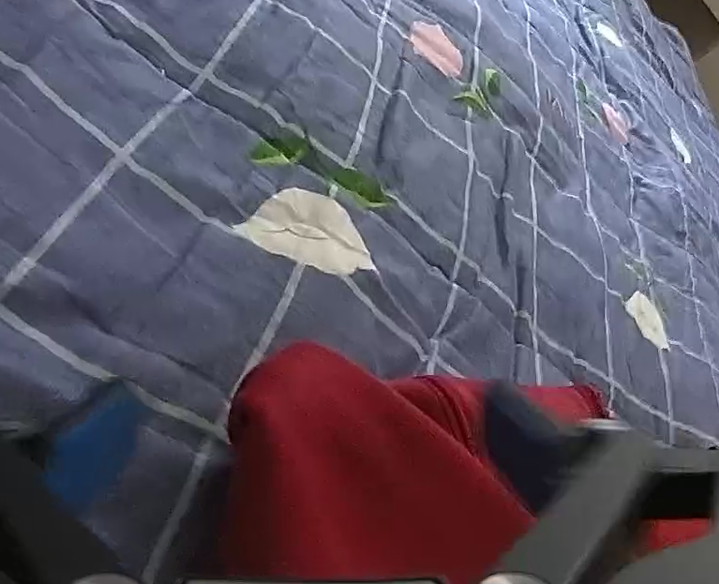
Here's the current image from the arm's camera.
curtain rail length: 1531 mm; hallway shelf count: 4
Operator: Estimate depth: the quilt seen at 22,42. [inches]
Robot: 7.0
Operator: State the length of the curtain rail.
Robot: 1531 mm
Operator: Measure how much further back point 260,321 is relative to the shirt seen at 351,464. [inches]
Robot: 1.4
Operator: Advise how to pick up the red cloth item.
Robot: Pinch a raised fold and lift gently.
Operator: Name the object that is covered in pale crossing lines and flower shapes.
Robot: It is a bed cover, such as a quilt or bedsheet.
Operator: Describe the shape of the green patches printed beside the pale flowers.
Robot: They are leaf-shaped, with pointed ends.
